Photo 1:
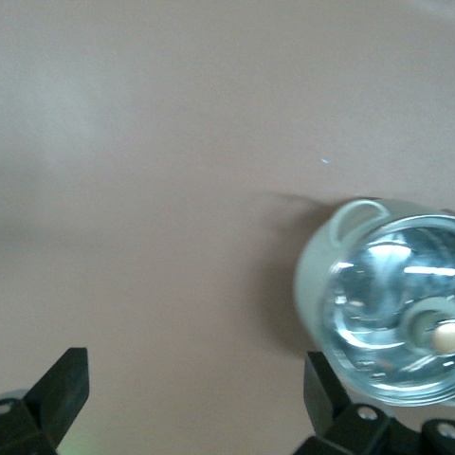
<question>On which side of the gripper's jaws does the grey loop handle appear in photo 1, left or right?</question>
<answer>right</answer>
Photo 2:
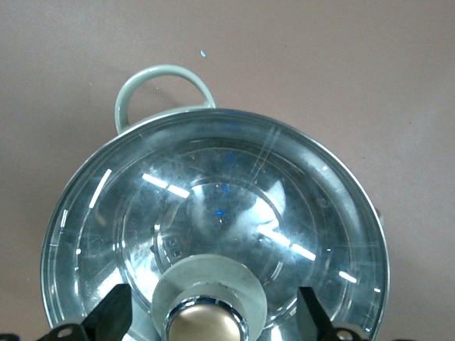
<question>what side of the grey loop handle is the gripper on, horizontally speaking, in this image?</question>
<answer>right</answer>
